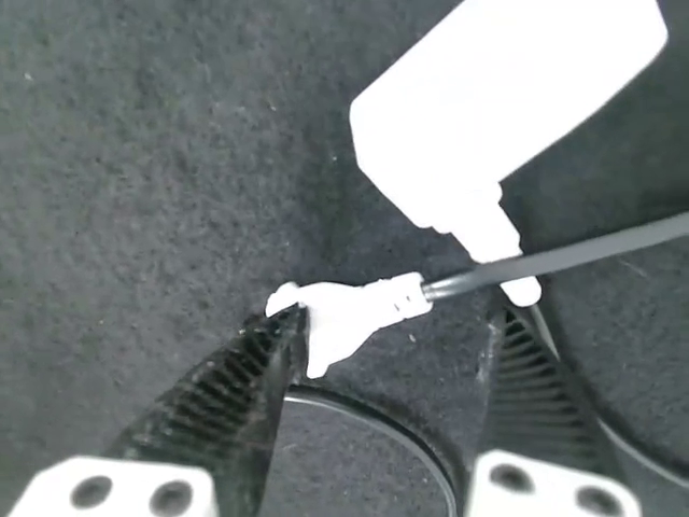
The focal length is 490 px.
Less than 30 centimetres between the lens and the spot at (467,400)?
Yes.
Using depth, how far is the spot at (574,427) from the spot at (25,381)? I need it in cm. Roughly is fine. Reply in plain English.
The vector from the spot at (574,427) to the spot at (25,381) has a length of 15 centimetres.
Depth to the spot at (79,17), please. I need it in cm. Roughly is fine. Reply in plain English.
The distance between the lens and the spot at (79,17) is 10 centimetres.
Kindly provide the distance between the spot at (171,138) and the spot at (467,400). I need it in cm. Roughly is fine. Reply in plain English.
The real-world distance between the spot at (171,138) and the spot at (467,400) is approximately 11 centimetres.
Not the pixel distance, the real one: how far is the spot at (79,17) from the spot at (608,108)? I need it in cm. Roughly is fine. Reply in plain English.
As the crow flies, the spot at (79,17) to the spot at (608,108) is 11 centimetres.
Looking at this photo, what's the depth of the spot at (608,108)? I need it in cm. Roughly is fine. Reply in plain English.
The camera's distance to the spot at (608,108) comes out to 10 centimetres.
